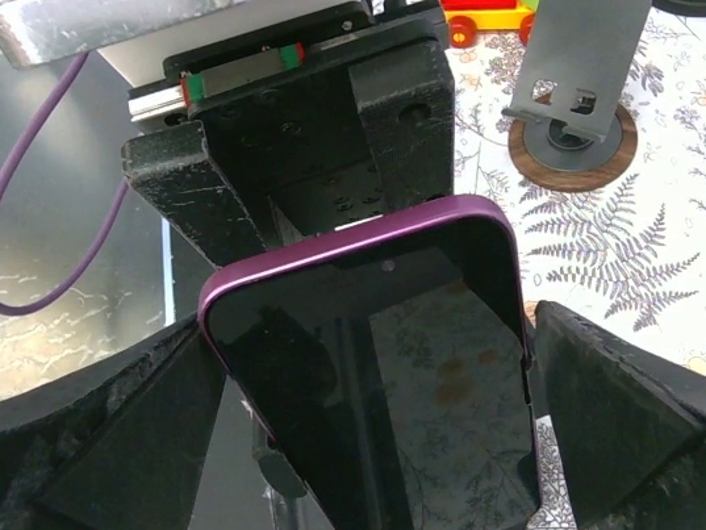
(1) If a wipe transition reveals the image starting from the right edge, is the gripper revealed after or before the wooden disc? Format: JSON
Solution: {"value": "after"}
(2) For the shortest reach from an image edge to the wooden disc, should the arm enter from the right or left edge? Format: JSON
Solution: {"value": "right"}
